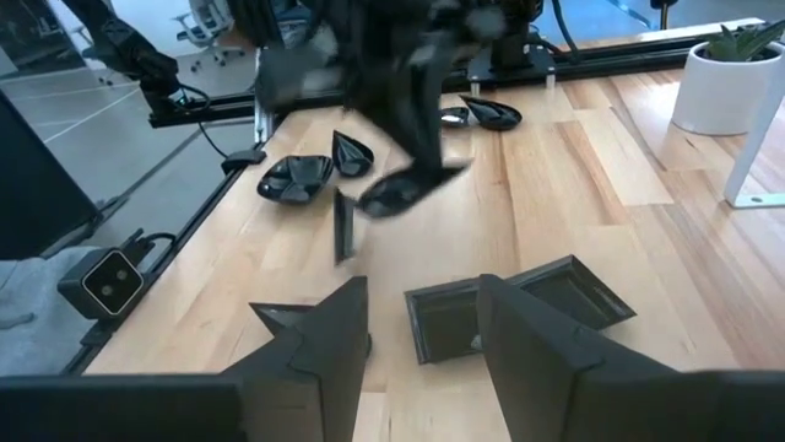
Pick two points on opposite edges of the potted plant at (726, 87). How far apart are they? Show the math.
Physical size ≈ 10.1 cm
Edges: (715, 134), (741, 29)
Size in pixels = √((741 - 715)² + (134 - 29)²) = 108 px
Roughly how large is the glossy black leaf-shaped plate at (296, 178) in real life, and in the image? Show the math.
Physical size ≈ 7.3 cm
Edges: (261, 179), (328, 179)
Size in pixels = 328 - 261 = 67 px
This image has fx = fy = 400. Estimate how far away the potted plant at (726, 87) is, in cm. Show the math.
Depth = focal length × physical size / size in pixels = 400 × 10.1 / 108 = 37.4 cm
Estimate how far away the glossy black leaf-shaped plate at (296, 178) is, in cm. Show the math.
Depth = focal length × physical size / size in pixels = 400 × 7.3 / 67 = 43.6 cm
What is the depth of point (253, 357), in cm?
6.1
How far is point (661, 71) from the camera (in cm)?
55.2
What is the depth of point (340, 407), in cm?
7.1
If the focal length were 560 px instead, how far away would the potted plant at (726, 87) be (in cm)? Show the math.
Depth = focal length × physical size / size in pixels = 560 × 10.1 / 108 = 52.4 cm
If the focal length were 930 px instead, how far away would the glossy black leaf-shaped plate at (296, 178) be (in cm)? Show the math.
Depth = focal length × physical size / size in pixels = 930 × 7.3 / 67 = 101.3 cm
